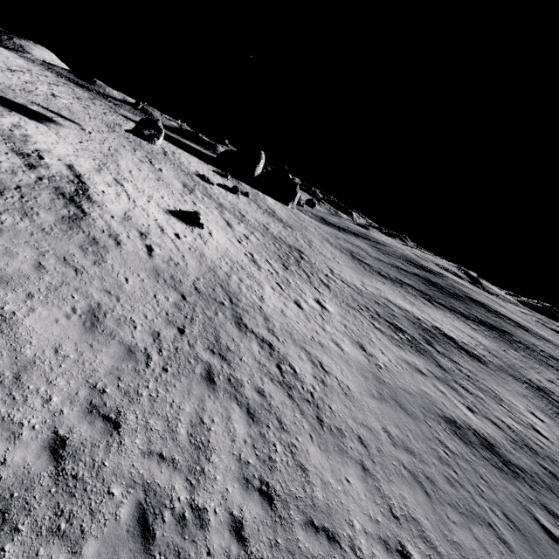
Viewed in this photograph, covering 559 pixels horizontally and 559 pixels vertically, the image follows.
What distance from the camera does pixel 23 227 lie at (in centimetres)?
993

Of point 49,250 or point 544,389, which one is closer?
point 49,250

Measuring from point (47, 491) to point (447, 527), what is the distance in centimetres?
1102

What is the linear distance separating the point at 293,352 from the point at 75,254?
32.1 ft

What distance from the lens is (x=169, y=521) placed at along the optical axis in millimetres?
5551

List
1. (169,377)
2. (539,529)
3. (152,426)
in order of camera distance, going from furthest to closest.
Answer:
(539,529)
(169,377)
(152,426)

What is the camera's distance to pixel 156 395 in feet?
25.1

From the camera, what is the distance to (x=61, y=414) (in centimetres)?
609

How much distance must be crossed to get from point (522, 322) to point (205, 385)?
74.8 metres

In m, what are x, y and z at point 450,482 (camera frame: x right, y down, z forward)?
(6.58, 7.82, 10.77)

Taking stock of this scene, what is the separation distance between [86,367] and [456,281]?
85.6 meters

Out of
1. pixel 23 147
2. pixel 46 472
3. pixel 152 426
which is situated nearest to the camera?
pixel 46 472

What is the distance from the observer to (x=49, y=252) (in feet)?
31.8

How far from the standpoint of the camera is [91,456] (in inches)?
227

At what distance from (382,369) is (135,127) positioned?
26.5 m

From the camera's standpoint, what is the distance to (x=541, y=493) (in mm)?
12852

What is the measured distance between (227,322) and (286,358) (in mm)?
3100

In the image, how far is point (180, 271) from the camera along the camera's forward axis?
13805 mm

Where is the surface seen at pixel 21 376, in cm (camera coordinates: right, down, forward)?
(-574, 216, 621)

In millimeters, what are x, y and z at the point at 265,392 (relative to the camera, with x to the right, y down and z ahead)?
(-516, 4047, 10000)

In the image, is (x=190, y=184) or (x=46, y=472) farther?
(x=190, y=184)

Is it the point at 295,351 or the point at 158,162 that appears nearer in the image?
the point at 295,351

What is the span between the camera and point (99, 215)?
536 inches
